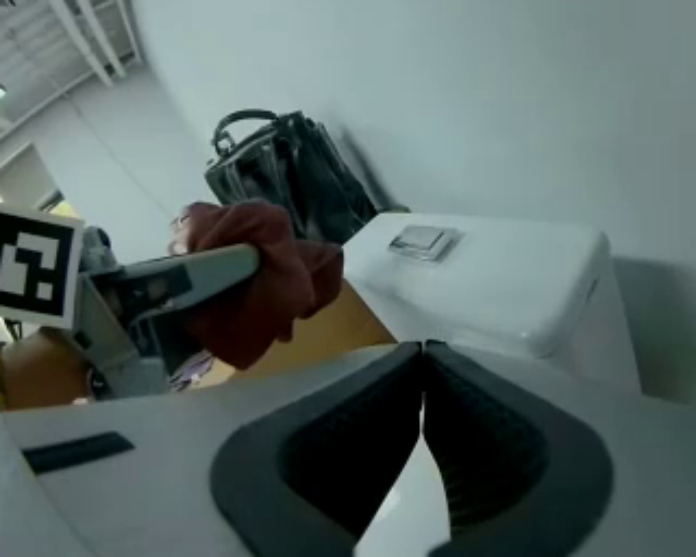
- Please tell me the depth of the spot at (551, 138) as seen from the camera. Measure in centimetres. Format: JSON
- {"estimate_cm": 28.0}
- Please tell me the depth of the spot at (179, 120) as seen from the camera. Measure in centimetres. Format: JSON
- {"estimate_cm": 322.3}
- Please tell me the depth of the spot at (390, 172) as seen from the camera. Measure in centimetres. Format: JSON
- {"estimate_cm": 61.4}
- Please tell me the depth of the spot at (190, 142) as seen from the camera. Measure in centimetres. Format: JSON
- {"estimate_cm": 331.5}
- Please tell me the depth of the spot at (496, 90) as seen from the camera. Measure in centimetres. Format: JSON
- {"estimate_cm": 28.8}
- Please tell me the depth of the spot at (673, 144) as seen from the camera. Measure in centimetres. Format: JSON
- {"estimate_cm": 17.9}
